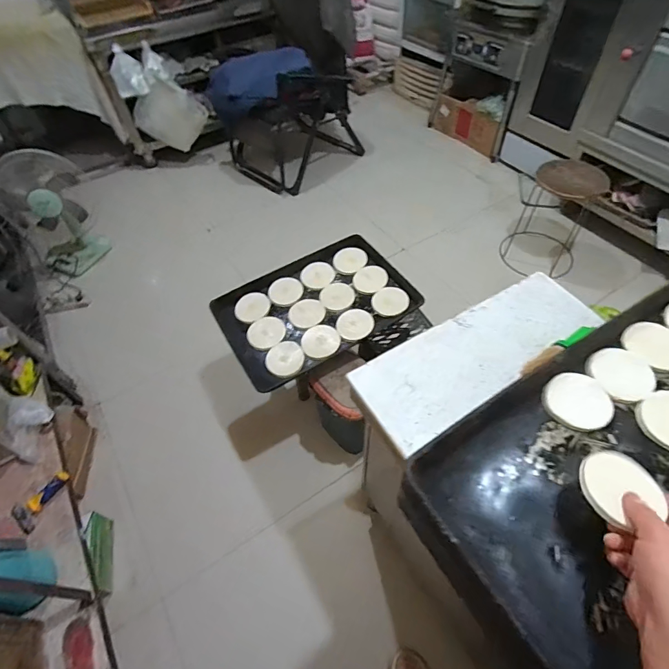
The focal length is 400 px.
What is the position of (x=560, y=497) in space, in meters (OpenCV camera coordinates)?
(0.279, 0.201, 0.493)

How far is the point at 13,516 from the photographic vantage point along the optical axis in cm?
113.8

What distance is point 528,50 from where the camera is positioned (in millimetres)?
1907

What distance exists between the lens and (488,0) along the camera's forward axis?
78.40 inches

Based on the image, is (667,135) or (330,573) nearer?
(330,573)

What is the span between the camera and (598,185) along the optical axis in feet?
5.035

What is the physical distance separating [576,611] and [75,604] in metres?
1.107

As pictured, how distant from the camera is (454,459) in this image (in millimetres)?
522

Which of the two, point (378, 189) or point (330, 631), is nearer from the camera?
point (330, 631)

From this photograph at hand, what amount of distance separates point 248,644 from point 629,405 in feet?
3.858

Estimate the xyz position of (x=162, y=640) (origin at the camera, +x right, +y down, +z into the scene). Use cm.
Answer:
(-48.5, 86.4, 112.6)

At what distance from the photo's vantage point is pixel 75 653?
898 millimetres

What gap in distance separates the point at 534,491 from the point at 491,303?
1.350ft

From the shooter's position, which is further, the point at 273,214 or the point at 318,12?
the point at 273,214

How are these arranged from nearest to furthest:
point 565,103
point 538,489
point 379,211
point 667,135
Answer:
point 538,489, point 667,135, point 565,103, point 379,211

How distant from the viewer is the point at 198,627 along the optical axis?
1153mm

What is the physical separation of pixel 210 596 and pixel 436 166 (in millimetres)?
2429

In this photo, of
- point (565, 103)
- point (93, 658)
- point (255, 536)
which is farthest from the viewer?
point (565, 103)

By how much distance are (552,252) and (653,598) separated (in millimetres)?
1783

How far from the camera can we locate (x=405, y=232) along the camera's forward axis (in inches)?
85.70

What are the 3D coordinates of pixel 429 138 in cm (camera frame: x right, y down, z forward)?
(62.1, -128.7, 262.3)

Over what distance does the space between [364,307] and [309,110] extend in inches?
55.97

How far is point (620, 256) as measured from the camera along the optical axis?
1.746 m
